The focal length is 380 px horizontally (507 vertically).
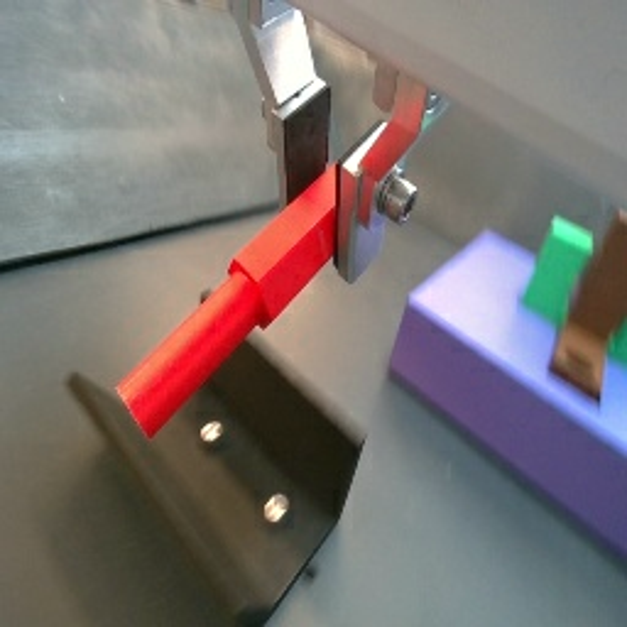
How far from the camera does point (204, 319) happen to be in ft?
0.408

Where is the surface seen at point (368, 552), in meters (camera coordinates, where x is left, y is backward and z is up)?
(-0.033, -0.201, -0.095)

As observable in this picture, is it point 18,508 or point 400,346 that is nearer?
point 18,508

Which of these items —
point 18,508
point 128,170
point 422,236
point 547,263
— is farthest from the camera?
point 422,236

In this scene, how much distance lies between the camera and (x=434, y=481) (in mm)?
245

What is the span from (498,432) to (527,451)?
0.020m

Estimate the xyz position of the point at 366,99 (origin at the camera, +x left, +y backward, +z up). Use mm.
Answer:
(-95, -607, 256)

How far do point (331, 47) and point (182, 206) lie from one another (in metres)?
0.374

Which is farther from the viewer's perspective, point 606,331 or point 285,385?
point 606,331

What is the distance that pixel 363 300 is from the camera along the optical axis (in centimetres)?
38.7

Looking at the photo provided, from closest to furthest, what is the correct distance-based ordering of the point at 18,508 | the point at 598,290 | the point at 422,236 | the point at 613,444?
the point at 18,508
the point at 613,444
the point at 598,290
the point at 422,236

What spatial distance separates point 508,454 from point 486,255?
0.186m

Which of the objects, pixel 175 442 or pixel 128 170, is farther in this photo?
pixel 128 170

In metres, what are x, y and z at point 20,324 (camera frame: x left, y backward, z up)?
(0.190, -0.251, -0.006)

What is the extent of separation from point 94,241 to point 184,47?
0.224 m

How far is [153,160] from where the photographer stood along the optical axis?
0.380m

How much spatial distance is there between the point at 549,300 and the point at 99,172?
0.400 meters

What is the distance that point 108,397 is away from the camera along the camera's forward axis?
202 millimetres

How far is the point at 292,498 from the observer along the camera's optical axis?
203 millimetres

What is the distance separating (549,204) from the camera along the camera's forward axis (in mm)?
484

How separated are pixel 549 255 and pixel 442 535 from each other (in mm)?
201

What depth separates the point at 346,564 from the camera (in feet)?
0.635

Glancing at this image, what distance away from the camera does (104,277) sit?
30.7 cm
